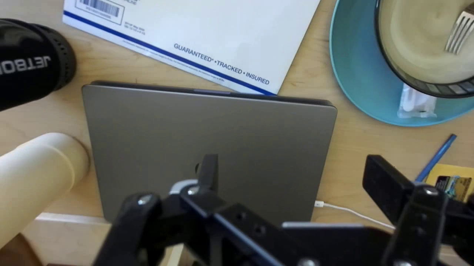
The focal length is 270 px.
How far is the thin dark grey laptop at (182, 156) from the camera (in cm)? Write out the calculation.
Actual size ≈ 36.2 cm
Endpoints: (92, 150), (323, 167)
Size in pixels = √((323 − 92)² + (167 − 150)²) = 232 px
Depth = focal length × actual size / size in pixels = 270 × 36.2 / 232 = 42.1 cm
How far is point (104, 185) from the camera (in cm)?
45.0
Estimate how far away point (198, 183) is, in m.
0.122
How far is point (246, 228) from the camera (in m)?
0.086
